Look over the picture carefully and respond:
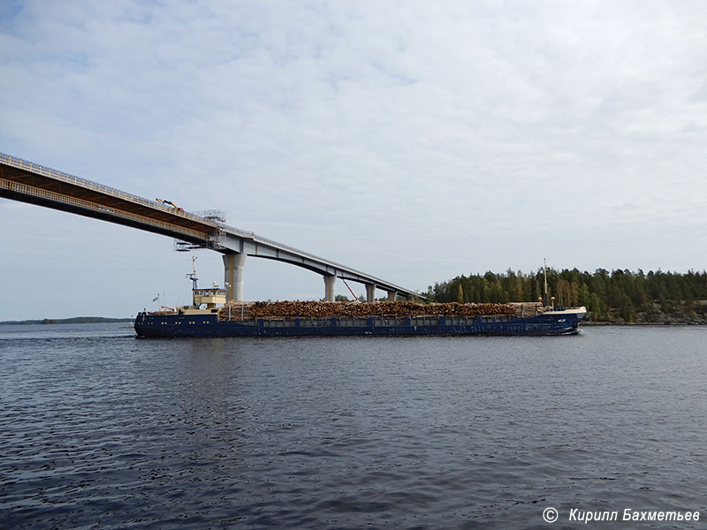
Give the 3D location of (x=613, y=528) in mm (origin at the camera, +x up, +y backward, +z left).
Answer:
(-5849, -9703, -5771)

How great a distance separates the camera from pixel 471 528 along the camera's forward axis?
9.55 m

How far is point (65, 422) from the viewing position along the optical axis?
1903cm

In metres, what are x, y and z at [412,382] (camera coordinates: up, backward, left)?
(-7.37, -27.34, -3.67)

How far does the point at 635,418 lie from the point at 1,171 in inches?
2833

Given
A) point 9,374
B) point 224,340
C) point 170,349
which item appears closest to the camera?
point 9,374

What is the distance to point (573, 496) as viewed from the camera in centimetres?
1120

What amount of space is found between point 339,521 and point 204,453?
6.95 meters

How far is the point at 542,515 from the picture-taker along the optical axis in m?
10.3

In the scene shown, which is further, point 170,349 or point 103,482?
point 170,349

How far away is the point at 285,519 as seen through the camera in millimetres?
10000

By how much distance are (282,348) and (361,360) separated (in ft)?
54.8

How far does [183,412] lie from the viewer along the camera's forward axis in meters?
20.7

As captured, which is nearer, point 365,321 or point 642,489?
point 642,489

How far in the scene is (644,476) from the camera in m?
12.5

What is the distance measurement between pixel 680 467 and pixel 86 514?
16.4 metres

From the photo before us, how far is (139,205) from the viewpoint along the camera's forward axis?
73.8 metres

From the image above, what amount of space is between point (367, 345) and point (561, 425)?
39.5 metres

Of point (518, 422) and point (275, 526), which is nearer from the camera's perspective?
point (275, 526)

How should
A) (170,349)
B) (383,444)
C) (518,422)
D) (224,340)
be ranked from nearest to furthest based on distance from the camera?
(383,444) → (518,422) → (170,349) → (224,340)

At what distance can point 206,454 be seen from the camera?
14820mm

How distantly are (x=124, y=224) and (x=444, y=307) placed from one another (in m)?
60.5

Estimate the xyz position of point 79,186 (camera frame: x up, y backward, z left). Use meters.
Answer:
(11.29, -63.19, 39.62)
